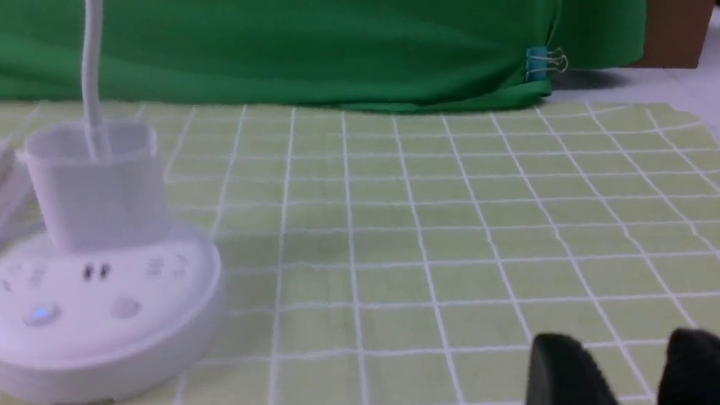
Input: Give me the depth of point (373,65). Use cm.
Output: ~64.4 centimeters.
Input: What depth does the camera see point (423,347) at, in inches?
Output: ~14.3 inches.
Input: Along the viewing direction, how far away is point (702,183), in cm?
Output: ~52.5 centimeters.
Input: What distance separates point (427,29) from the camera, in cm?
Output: ~62.6 centimeters.
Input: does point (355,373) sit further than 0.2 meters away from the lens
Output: Yes.
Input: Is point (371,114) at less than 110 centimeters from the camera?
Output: Yes.
